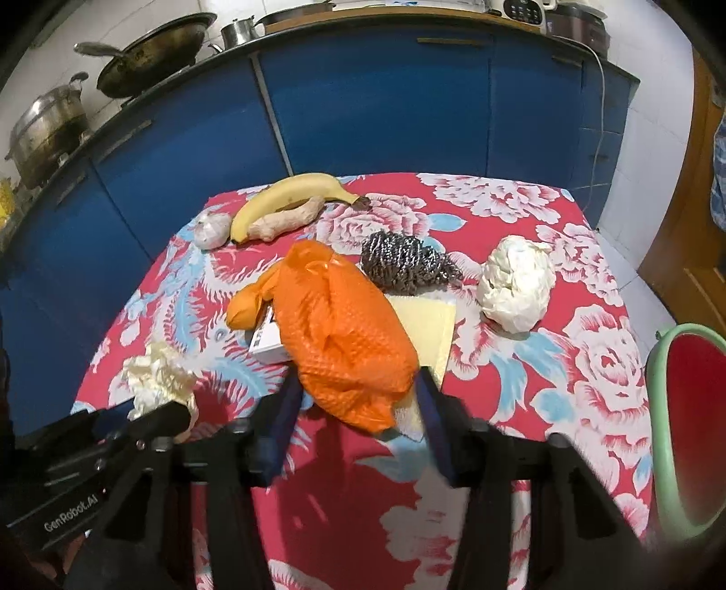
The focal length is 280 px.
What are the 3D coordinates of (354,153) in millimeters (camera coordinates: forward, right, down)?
(505, -13, -296)

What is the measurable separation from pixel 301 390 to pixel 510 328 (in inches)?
5.28

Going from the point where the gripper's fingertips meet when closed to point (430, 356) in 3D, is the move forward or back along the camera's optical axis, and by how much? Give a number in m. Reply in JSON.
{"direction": "forward", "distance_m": 0.026}

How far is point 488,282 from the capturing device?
176 mm

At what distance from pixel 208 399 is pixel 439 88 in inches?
24.54

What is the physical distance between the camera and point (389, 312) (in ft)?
0.465

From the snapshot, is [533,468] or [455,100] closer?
[533,468]

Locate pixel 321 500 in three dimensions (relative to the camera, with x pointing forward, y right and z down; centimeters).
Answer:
(12.7, -2.2, 11.3)

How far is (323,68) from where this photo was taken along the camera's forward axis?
35.9cm

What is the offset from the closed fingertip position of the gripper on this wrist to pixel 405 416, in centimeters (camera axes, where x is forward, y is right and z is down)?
(0.6, 2.2, 2.4)

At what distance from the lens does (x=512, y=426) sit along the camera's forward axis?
13.5 centimetres

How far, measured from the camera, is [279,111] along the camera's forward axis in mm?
401

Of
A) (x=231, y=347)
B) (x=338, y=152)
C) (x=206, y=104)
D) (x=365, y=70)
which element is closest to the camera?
(x=231, y=347)

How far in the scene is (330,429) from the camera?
154mm

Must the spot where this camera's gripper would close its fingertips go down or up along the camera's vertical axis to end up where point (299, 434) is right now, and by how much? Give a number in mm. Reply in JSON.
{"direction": "down", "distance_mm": 46}

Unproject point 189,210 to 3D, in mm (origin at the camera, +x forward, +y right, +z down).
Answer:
(479, -356, -188)

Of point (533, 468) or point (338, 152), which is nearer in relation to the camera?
point (533, 468)

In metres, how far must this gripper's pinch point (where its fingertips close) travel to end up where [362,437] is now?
0.047

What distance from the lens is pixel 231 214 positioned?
362mm

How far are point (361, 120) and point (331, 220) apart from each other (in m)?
0.308

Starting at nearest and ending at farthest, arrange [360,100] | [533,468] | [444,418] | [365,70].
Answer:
1. [533,468]
2. [444,418]
3. [365,70]
4. [360,100]

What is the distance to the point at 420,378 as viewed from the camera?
0.371 feet

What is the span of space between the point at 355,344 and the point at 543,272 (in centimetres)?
12.7

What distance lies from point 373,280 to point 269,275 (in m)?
0.075

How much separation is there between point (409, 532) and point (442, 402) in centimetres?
8.8

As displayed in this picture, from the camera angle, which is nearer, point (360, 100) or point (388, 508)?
point (388, 508)

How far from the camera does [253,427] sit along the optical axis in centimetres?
7.7
